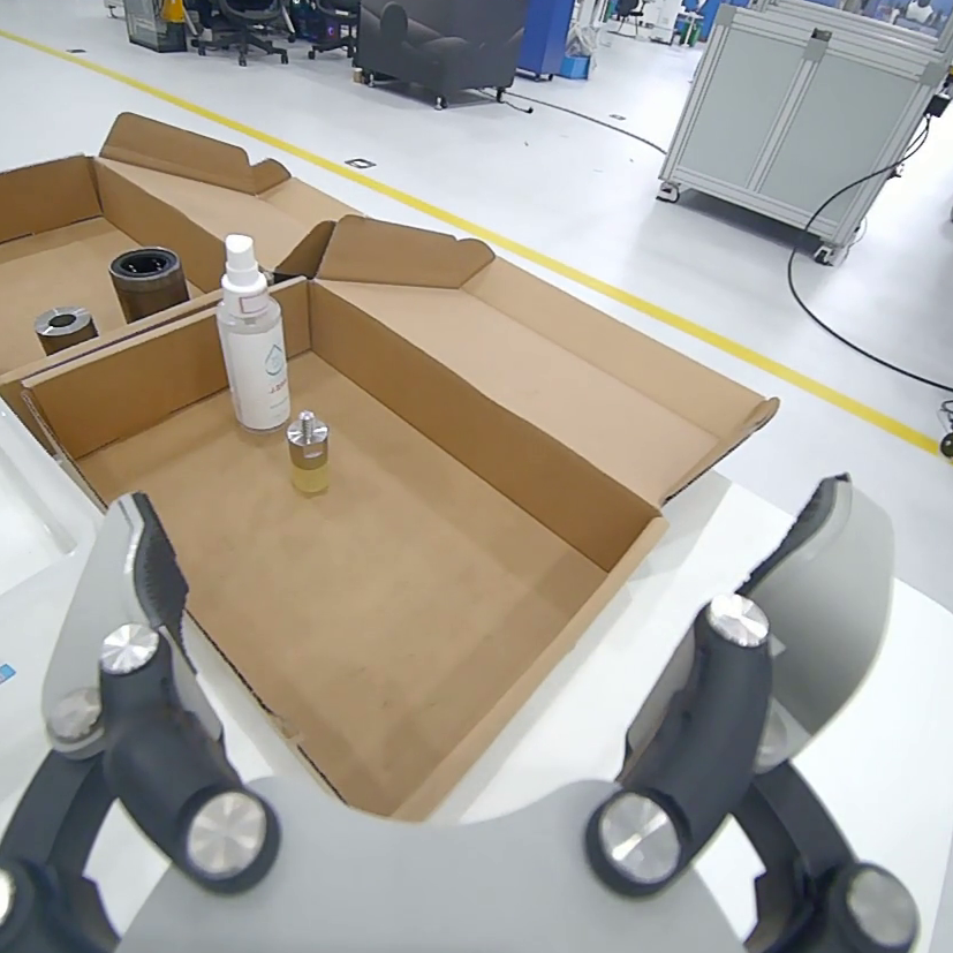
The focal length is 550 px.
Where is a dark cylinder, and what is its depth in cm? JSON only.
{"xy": [146, 275], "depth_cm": 40.8}
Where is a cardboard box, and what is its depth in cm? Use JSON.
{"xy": [509, 440], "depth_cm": 37.6}
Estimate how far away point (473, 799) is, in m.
0.266
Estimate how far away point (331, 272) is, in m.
0.451
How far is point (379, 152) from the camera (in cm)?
264.3
